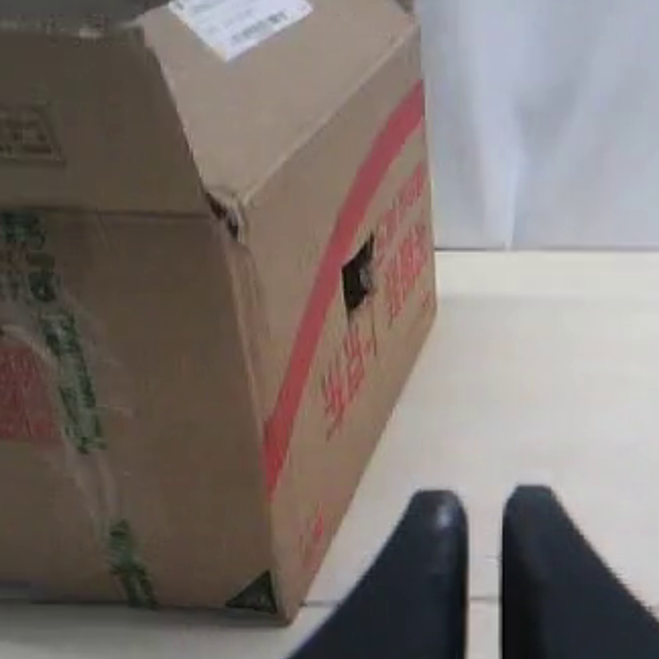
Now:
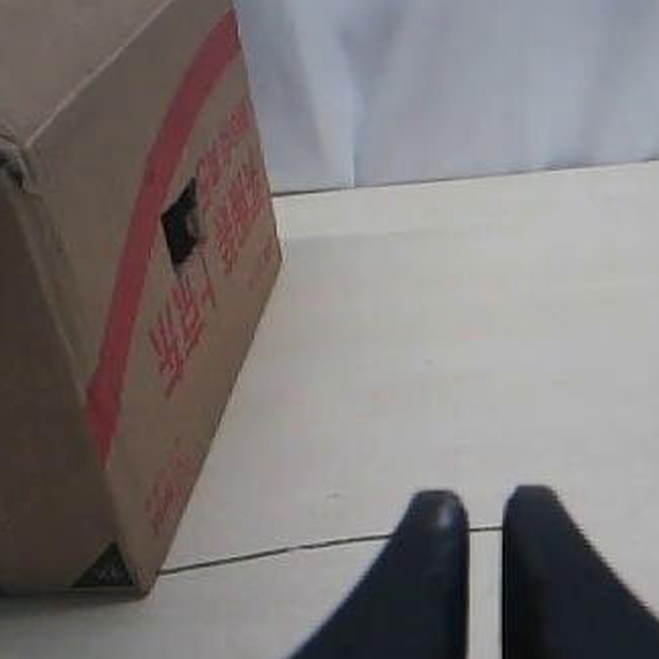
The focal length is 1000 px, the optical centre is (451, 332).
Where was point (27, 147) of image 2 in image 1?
[244, 202]
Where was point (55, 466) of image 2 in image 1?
[225, 494]
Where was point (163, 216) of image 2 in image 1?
[344, 268]
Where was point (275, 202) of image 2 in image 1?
[437, 256]
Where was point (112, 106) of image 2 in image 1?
[314, 166]
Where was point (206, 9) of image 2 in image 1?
[399, 80]
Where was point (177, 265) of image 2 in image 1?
[350, 314]
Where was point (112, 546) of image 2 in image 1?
[265, 573]
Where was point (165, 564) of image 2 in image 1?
[309, 596]
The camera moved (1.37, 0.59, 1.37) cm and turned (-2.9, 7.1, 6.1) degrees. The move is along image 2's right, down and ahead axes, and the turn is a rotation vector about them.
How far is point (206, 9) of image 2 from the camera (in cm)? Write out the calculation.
In image 1: (399, 80)
Lens distortion: small
Without the rotation = (399, 80) rotated by (2.9, -7.1, -6.1) degrees = (242, 35)
Disparity in x = 242 − 206 = 36 px
Pixels from centre = 242 − 451 = -209 px
Depth = (focal length × move right − pixels from centre × move ahead) / disparity = (1000 × 1.37 − (-209) × 1.37) / 36 = (1370 − (-286.33)) / 36 = 1656.33 / 36 = 46.0 cm
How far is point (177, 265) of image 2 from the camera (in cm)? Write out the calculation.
In image 1: (350, 314)
Lens distortion: small
Without the rotation = (350, 314) rotated by (2.9, -7.1, -6.1) degrees = (218, 280)
Disparity in x = 218 − 177 = 41 px
Pixels from centre = 218 − 451 = -233 px
Depth = (focal length × move right − pixels from centre × move ahead) / disparity = (1000 × 1.37 − (-233) × 1.37) / 41 = (1370 − (-319.21)) / 41 = 1689.21 / 41 = 41.2 cm
